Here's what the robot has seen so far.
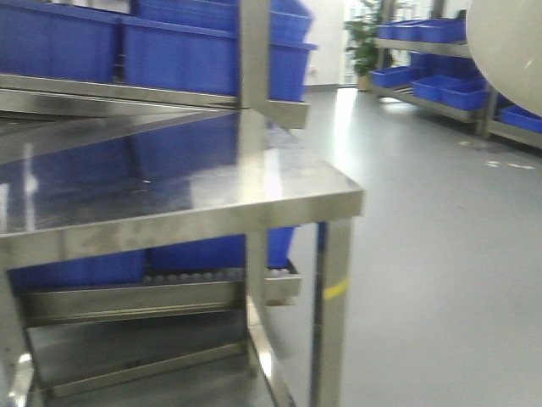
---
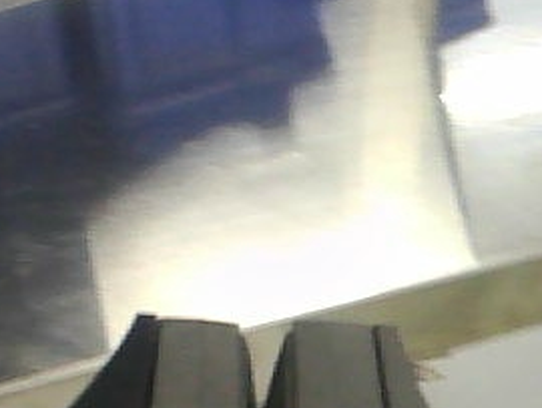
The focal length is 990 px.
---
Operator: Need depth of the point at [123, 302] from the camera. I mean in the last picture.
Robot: 33.5 cm
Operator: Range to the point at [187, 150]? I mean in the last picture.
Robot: 44.1 cm
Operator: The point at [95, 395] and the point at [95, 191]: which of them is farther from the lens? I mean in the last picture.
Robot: The point at [95, 191]
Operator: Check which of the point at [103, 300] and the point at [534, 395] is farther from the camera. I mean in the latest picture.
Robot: The point at [534, 395]
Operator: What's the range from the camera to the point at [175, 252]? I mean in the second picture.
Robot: 37.1 cm
